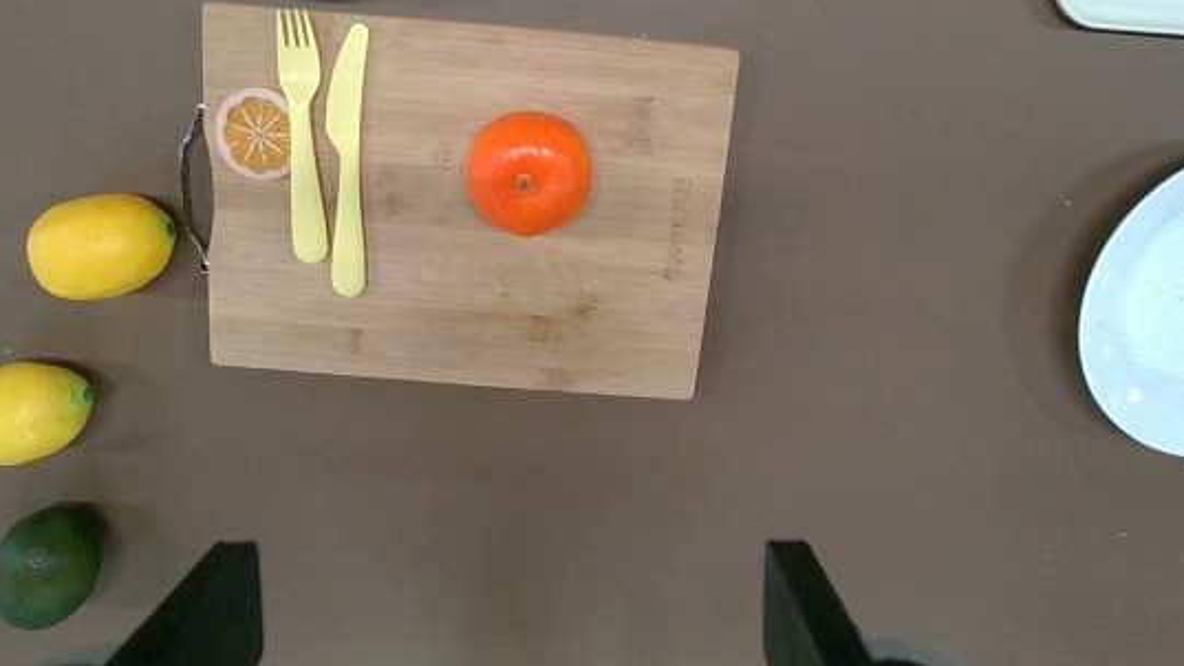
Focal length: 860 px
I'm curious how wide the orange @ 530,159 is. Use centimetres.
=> It measures about 7.2 centimetres.
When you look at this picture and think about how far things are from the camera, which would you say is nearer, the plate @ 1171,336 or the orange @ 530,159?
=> Looks like the orange.
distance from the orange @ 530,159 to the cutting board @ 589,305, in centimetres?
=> approx 12.9 centimetres
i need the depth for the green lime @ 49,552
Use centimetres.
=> I'd estimate 57.2 centimetres.
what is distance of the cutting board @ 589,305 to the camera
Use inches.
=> Maybe 22.4 inches.
